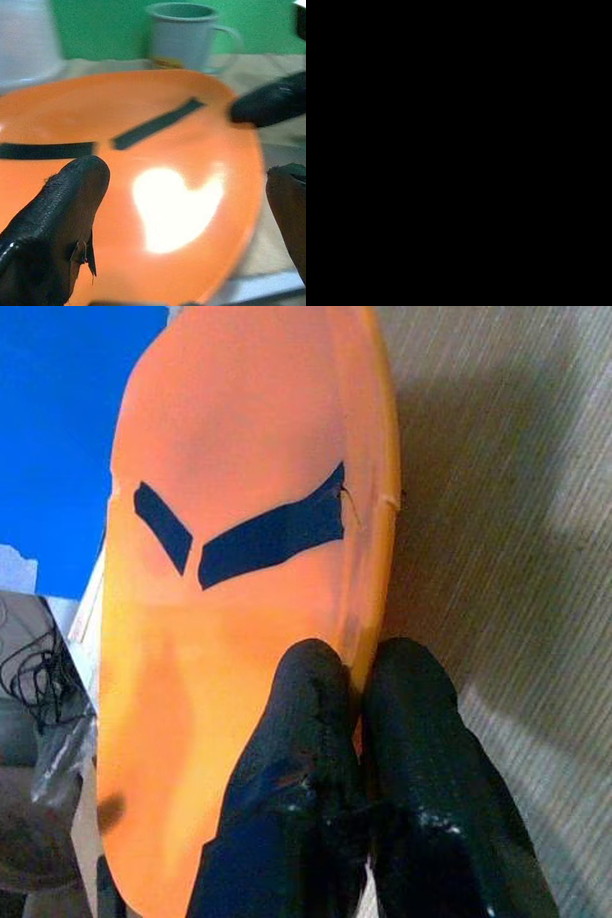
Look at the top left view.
Range to the orange plate at [150, 160]? Answer: 0.21 meters
Tell me how far into the scene point [168, 150] sits, measured from the camera. Answer: 0.22 meters
Between point [56, 283] and point [230, 289], what's closest to the camera? Answer: point [56, 283]
Tell me the distance between the orange plate at [150, 160] and point [56, 283]. Answer: 0.15 meters
Quick one: depth of point [17, 116]? Answer: 0.24 meters
From where this photo was taken, how far away is point [101, 184]? Answer: 0.10 meters
